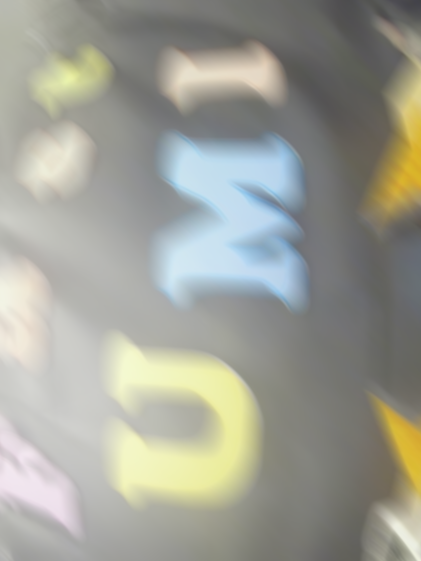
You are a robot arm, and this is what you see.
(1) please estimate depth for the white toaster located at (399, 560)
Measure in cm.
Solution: about 30.6 centimetres
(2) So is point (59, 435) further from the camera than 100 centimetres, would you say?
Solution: no
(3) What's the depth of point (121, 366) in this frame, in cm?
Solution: about 63.9 centimetres
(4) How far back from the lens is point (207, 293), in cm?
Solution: about 64.2 centimetres
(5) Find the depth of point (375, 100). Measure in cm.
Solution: about 67.3 centimetres
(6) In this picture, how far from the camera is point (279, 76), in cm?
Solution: about 70.3 centimetres
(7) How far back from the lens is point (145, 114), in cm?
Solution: about 73.6 centimetres
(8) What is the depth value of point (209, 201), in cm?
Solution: about 66.5 centimetres
